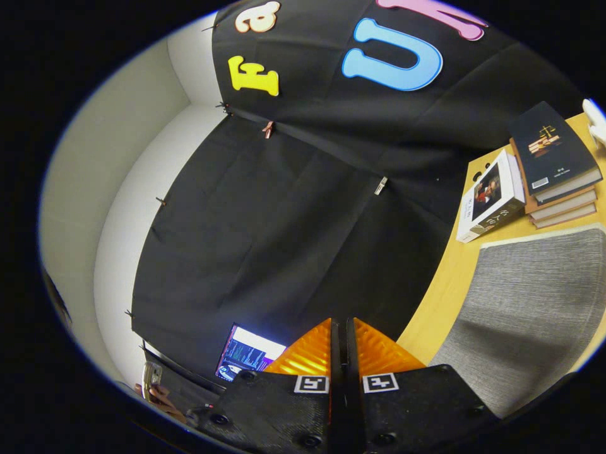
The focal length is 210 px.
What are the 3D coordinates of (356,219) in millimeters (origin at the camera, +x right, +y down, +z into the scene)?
(267, -43, 1017)

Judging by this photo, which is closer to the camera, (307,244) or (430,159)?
(430,159)

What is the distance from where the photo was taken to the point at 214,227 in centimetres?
104.5

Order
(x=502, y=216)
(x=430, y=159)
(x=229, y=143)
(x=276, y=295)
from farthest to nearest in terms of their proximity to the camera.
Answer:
(x=229, y=143), (x=276, y=295), (x=430, y=159), (x=502, y=216)

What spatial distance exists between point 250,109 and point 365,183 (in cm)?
94.3

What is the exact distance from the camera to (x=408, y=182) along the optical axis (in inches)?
37.08

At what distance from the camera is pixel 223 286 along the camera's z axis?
0.946 m

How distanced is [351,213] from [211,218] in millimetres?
751

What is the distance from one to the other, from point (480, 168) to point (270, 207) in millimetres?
972

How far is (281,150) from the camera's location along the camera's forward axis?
115.2 cm

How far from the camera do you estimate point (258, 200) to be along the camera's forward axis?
108.0 cm

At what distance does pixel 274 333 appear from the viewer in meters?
0.877

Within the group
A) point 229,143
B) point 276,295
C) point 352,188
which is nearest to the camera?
point 276,295

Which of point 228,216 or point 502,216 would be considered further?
point 228,216

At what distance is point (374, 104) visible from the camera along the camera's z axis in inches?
25.75

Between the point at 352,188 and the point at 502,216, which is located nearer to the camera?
the point at 502,216

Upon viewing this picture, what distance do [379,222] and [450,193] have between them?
0.406 meters

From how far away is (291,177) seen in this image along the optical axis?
1.102 metres

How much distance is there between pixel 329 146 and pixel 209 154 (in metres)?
0.775

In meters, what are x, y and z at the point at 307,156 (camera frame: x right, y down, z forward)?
(0.013, -0.460, 1.124)

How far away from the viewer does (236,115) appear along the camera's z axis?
1271 mm

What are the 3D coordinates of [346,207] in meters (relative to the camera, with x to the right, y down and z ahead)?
(0.218, -0.114, 1.036)

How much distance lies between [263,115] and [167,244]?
105.0cm
